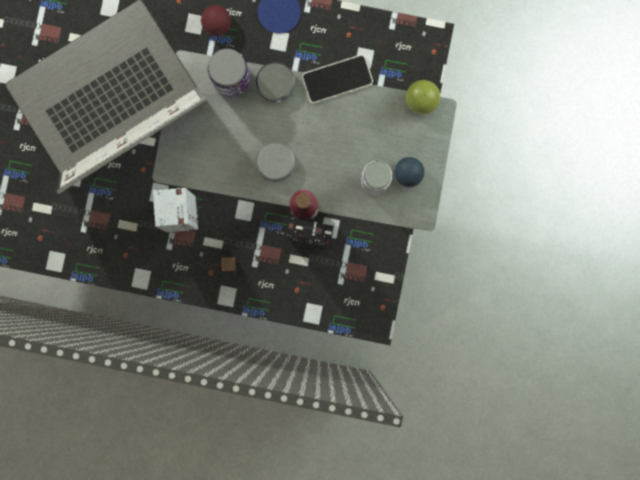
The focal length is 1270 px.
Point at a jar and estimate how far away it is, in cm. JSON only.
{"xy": [229, 72], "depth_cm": 266.8}
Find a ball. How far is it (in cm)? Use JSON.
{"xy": [409, 172], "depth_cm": 272.5}
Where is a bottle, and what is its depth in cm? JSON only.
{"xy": [304, 205], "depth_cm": 255.7}
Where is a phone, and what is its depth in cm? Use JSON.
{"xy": [337, 79], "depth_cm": 279.4}
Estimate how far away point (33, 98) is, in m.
2.789
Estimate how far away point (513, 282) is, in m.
3.653
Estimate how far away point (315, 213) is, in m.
2.687
